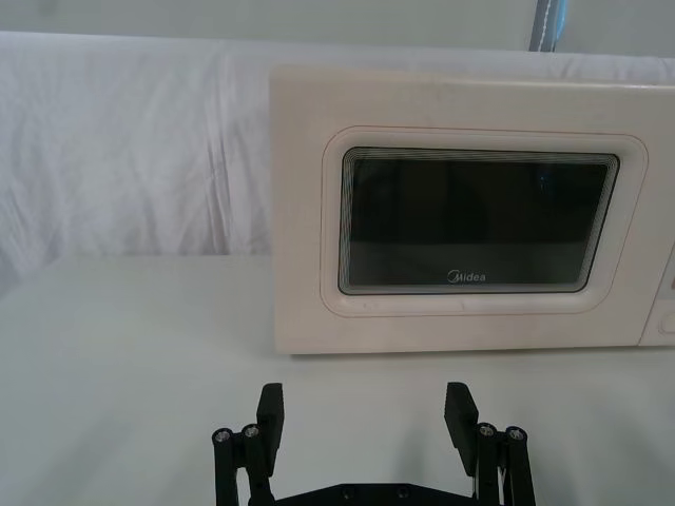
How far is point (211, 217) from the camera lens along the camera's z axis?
672 millimetres

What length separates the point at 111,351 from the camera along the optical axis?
0.408 meters

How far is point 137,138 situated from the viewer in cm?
61.8

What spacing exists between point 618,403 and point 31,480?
1.458ft

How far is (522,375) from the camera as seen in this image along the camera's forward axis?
375 mm

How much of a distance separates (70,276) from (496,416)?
0.543m

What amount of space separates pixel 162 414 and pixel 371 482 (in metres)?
0.174

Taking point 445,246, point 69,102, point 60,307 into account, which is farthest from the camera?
point 69,102

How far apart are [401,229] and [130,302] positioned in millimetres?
348

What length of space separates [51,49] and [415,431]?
666 millimetres

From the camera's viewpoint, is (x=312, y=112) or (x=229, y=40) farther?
(x=229, y=40)

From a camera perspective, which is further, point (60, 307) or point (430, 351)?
point (60, 307)

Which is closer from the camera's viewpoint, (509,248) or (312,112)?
(312,112)

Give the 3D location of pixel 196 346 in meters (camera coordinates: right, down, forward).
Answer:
(-0.144, 0.093, 0.419)

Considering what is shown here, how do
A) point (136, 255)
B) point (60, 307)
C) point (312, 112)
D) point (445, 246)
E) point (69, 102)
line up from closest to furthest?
point (312, 112), point (445, 246), point (60, 307), point (69, 102), point (136, 255)

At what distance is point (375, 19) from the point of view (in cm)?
82.0

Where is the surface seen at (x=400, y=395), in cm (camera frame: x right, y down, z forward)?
(5.0, 12.0, 35.1)

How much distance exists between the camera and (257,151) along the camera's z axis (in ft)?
2.112

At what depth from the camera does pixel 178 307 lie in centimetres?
49.0

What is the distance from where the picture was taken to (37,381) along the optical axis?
0.367 m

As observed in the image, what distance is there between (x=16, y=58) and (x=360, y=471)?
2.228 feet

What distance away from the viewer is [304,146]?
0.302 metres

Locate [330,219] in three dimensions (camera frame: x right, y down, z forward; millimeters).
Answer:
(-8, -27, 329)
